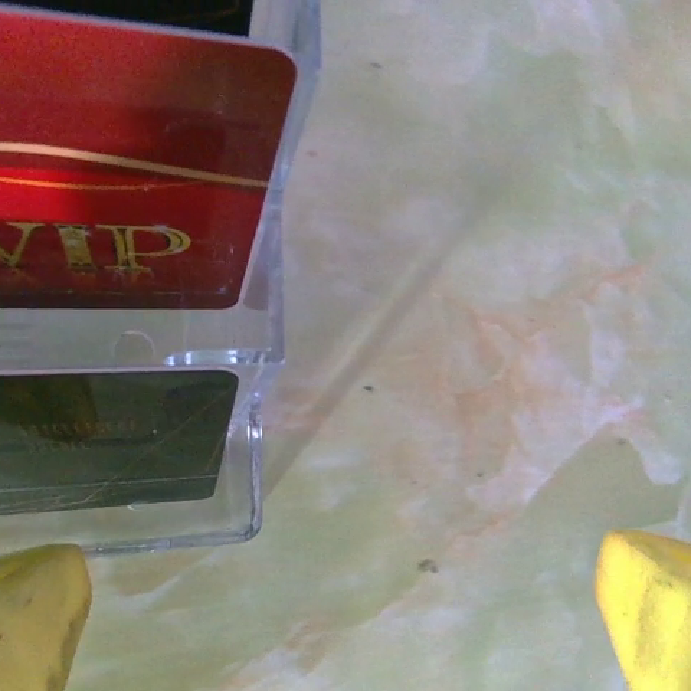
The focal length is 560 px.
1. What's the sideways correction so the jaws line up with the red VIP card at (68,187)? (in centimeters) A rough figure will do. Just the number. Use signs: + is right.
-3
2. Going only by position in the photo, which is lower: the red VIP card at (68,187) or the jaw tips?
the jaw tips
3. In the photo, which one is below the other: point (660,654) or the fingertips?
point (660,654)
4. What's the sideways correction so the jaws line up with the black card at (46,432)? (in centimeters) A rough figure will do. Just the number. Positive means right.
-4
